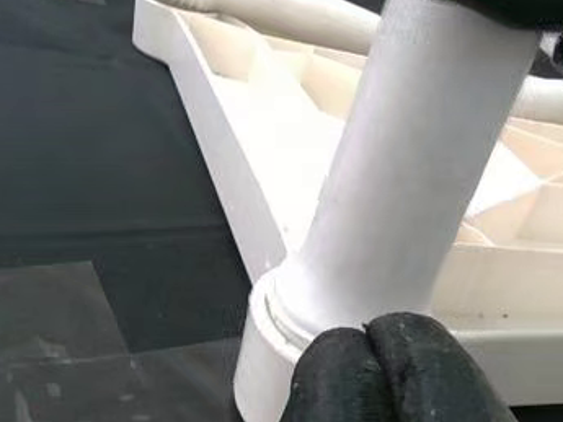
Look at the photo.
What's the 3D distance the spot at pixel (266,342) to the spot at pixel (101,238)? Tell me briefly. It comes to 0.105 m.
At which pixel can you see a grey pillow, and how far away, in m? I can't see the grey pillow here.
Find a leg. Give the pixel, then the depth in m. (415,163), 0.117 m
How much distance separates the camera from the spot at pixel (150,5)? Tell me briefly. The spot at pixel (150,5) sits about 0.372 m away.
